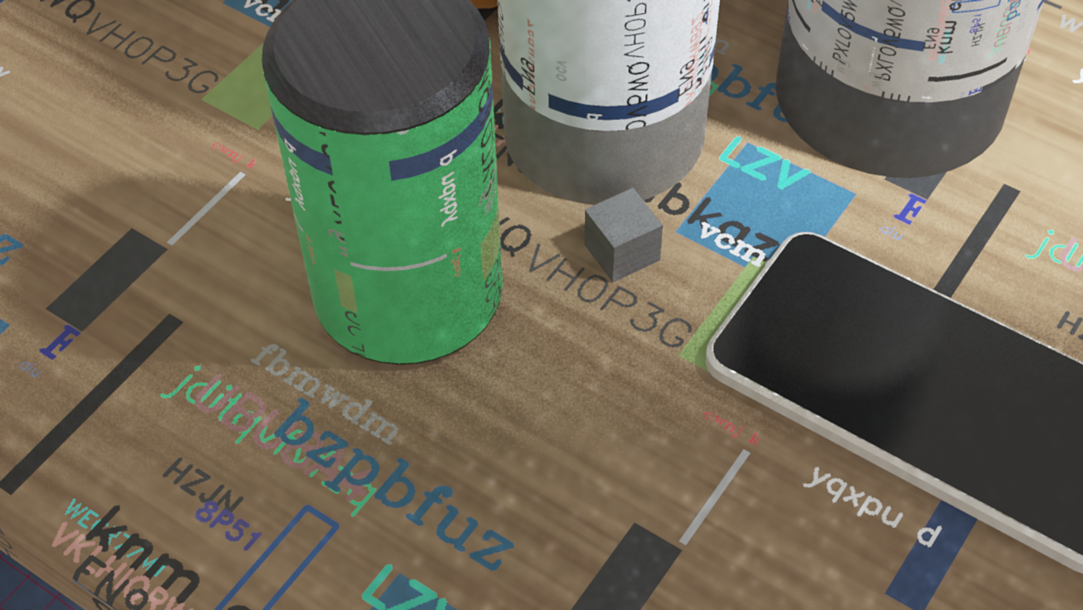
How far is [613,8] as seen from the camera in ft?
1.633

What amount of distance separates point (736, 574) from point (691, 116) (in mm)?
165

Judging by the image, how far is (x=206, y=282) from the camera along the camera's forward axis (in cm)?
55.6

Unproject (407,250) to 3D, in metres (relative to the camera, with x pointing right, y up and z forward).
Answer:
(-0.041, 0.017, 0.481)

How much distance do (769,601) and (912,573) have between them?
0.150 ft

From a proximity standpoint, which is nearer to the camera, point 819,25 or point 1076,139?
point 819,25

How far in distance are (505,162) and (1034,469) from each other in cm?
21.8

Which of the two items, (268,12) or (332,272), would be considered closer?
(332,272)

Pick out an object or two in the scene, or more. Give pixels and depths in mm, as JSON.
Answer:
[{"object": "block", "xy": [623, 234], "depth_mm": 542}]

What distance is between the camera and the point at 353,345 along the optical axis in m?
0.528

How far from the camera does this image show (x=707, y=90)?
0.563 m

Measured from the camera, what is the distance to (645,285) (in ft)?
1.816

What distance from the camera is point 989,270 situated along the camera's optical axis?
555 mm

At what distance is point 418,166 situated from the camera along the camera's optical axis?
0.453 m

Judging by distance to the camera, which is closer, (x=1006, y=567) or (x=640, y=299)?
(x=1006, y=567)

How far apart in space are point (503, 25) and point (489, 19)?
9.8cm

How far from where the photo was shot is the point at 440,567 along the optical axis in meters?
0.489

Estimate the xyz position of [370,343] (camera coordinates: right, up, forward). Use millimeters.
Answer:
(-57, -13, 522)
